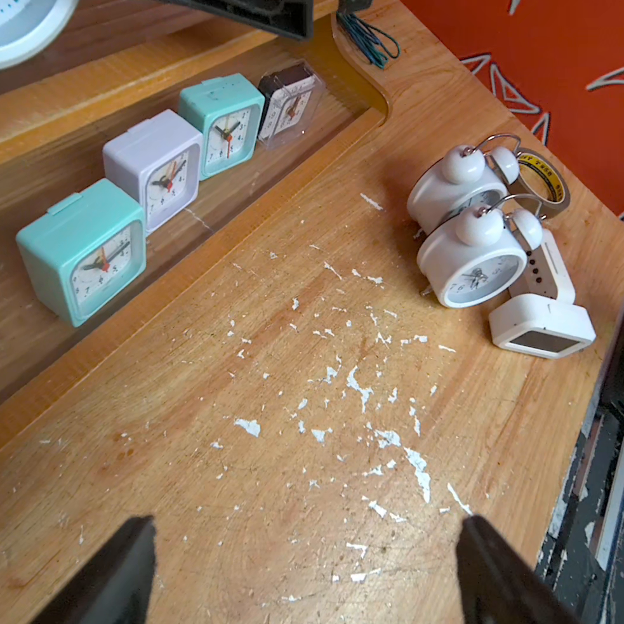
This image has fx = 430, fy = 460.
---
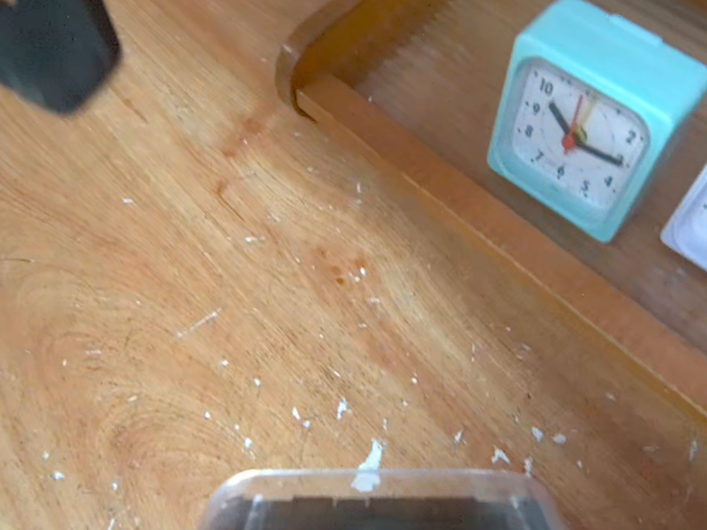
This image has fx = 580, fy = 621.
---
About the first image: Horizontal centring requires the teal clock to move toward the right.
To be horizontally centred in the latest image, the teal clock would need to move left.
